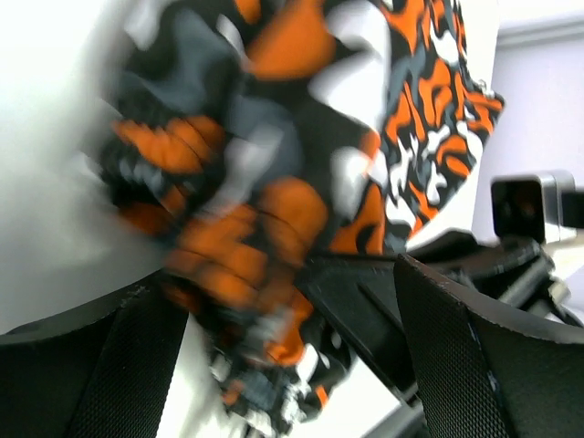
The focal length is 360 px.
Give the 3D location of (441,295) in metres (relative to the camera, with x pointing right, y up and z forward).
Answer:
(0.042, -0.022, 0.102)

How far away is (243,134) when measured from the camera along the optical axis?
121 mm

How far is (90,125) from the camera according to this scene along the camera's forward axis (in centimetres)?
11.4

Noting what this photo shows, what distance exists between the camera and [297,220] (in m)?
0.126

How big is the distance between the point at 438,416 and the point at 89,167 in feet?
0.434

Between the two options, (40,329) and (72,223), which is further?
(72,223)

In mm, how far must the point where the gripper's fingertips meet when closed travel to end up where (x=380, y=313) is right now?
44

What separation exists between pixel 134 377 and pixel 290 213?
0.067 m

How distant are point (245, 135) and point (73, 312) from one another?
0.072m

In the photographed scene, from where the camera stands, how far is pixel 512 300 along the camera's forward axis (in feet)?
0.503

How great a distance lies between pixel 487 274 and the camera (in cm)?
15.6

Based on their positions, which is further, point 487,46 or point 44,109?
point 487,46

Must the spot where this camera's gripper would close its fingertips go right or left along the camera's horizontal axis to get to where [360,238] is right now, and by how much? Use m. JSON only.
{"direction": "right", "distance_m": 0.040}

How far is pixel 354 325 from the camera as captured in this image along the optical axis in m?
0.146

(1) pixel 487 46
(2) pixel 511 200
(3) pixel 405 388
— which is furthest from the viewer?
(1) pixel 487 46

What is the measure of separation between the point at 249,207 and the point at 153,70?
0.055 meters

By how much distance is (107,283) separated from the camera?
4.90 inches

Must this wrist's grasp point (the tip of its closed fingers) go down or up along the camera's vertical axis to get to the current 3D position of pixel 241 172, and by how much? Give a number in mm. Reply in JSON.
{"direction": "up", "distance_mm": 33}

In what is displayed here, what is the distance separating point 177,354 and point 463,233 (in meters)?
0.179

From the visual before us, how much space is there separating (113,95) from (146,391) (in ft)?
0.310

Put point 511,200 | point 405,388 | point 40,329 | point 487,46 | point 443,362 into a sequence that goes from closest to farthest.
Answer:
point 40,329, point 443,362, point 405,388, point 511,200, point 487,46

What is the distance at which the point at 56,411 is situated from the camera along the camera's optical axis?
0.221 feet

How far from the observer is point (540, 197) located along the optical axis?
0.692ft

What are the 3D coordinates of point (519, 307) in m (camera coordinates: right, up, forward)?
(0.100, -0.039, 0.158)

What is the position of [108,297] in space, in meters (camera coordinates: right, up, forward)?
(-0.053, -0.022, 0.101)

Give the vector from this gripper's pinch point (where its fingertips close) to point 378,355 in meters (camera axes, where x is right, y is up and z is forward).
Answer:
(0.035, -0.037, -0.007)
